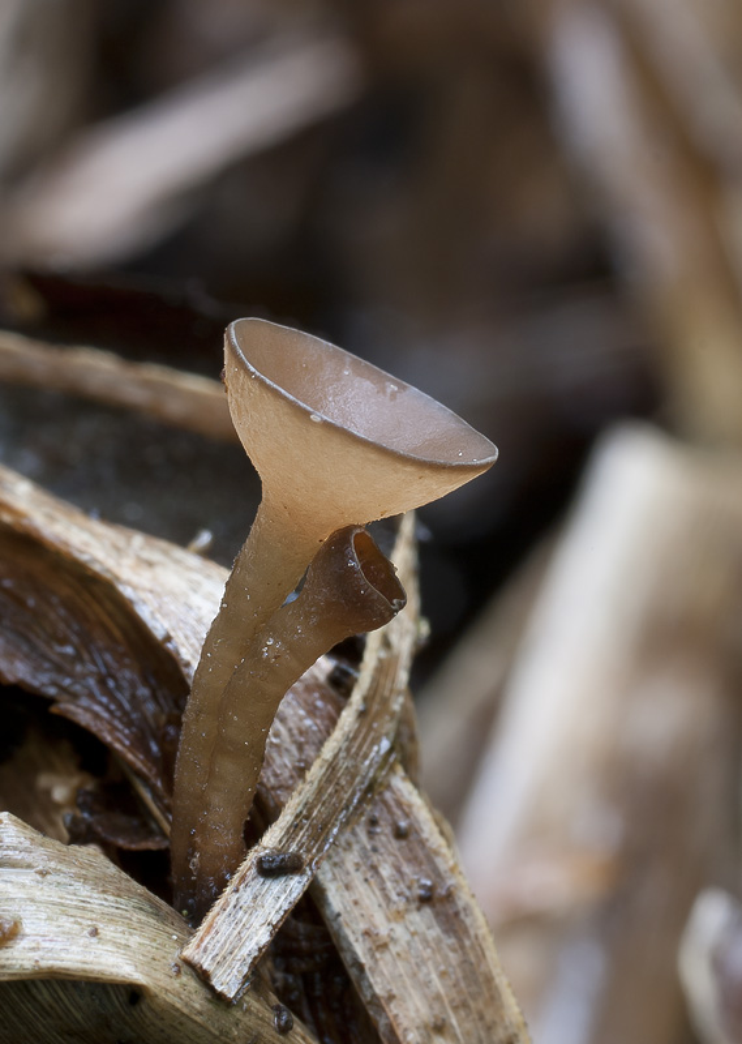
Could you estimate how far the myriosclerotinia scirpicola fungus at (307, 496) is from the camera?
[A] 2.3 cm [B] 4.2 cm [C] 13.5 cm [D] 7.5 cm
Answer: [B] 4.2 cm
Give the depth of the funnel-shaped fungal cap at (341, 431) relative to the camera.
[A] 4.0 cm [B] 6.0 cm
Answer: [A] 4.0 cm
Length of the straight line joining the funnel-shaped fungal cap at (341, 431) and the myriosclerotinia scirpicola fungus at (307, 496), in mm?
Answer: 3 mm.
